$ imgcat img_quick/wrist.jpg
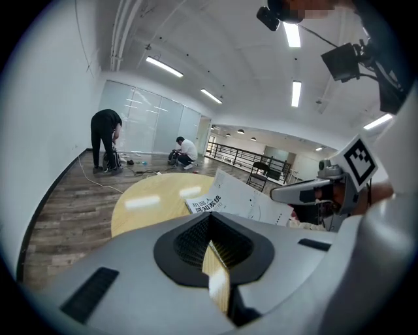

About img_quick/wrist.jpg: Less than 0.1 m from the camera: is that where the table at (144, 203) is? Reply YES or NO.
NO
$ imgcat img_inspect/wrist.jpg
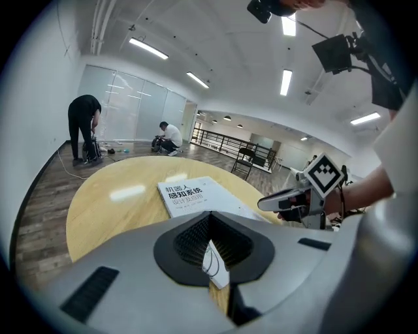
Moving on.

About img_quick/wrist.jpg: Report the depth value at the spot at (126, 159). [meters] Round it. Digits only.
2.4
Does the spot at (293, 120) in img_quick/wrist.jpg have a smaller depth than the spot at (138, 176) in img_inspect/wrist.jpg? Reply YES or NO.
NO
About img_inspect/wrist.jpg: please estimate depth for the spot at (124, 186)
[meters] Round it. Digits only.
0.2
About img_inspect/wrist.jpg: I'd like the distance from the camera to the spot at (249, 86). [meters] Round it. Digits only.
3.6
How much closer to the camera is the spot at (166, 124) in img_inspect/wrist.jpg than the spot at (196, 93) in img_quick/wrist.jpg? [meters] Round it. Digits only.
1.7
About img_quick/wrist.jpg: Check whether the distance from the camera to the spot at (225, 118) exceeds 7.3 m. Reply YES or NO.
NO
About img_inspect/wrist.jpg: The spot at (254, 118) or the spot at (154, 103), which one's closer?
spot at (154, 103)
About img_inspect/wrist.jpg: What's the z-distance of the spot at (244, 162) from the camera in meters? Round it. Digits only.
2.6
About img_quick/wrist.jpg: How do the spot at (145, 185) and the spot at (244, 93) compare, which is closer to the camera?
spot at (145, 185)
